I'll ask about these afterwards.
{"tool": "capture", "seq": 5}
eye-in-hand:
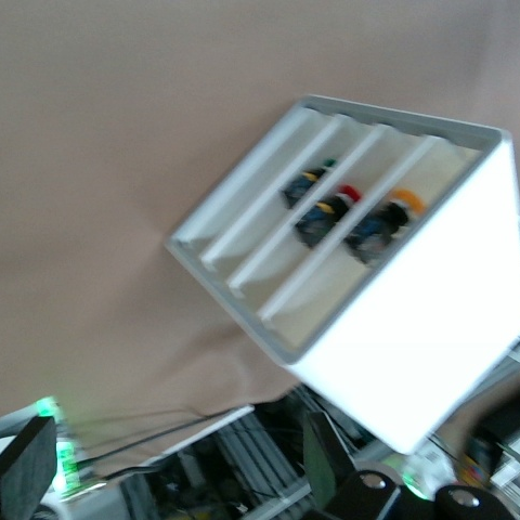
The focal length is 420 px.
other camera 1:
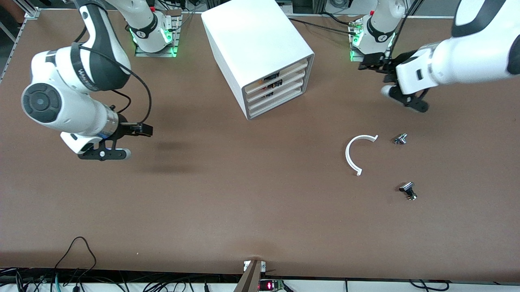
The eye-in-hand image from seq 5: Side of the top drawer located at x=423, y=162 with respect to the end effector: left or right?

Right, as far as I can tell.

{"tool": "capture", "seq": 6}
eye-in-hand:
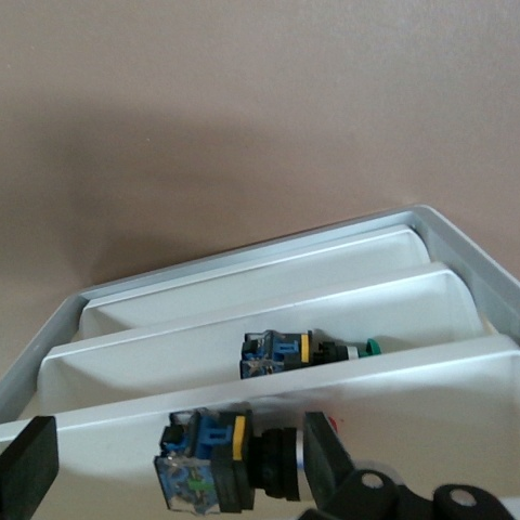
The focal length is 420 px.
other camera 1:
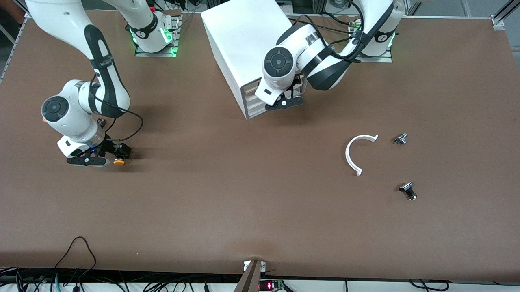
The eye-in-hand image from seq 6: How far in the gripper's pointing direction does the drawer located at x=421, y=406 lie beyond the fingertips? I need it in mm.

It's 9 millimeters.

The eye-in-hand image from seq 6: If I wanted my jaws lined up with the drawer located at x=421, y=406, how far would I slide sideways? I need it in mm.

Just about 98 millimeters right.

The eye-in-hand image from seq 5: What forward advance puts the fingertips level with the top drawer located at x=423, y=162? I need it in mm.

Estimated 269 millimeters.

